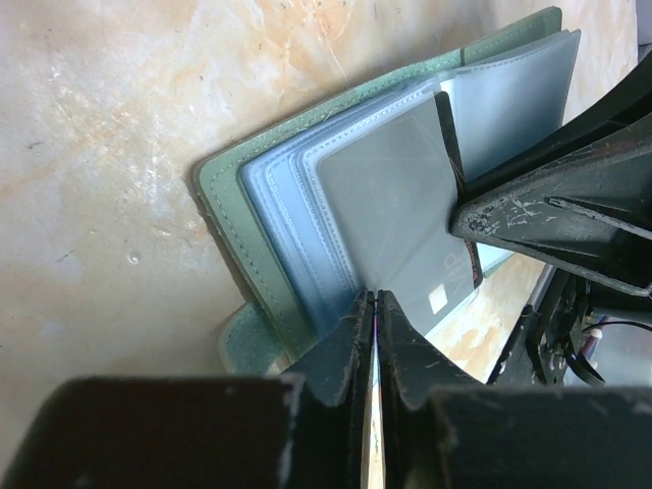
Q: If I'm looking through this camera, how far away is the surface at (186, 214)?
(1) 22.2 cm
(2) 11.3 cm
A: (2) 11.3 cm
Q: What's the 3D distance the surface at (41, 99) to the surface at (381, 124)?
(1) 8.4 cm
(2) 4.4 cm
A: (1) 8.4 cm
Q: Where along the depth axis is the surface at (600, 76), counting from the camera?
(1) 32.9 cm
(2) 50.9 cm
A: (1) 32.9 cm
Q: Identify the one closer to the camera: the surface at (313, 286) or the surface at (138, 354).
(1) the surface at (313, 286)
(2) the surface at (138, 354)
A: (2) the surface at (138, 354)
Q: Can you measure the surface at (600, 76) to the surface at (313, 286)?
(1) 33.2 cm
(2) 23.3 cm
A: (1) 33.2 cm
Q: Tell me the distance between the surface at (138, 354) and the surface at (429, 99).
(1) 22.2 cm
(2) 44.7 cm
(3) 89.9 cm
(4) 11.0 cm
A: (4) 11.0 cm
